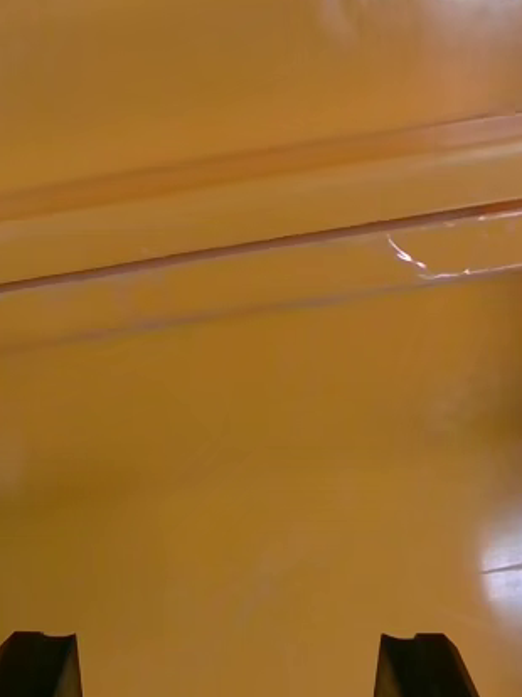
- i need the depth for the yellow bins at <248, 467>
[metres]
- Somewhere near 0.256 m.
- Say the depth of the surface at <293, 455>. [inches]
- Estimated at 10.1 in.
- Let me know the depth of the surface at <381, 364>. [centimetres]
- Maybe 24.8 cm.
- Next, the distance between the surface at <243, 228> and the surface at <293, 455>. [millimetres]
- It's about 117 mm.
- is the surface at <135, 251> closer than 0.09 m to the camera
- no
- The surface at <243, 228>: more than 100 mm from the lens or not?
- yes
